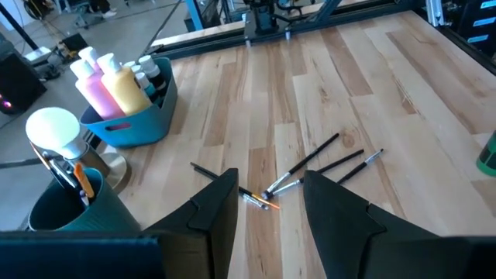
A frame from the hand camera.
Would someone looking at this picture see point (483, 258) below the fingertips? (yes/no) Yes
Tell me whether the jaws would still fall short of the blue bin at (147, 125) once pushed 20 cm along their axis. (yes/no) Yes
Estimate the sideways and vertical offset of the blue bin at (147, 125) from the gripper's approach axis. 19.0 cm left, 6.7 cm down
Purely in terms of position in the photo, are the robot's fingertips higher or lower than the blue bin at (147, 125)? Lower
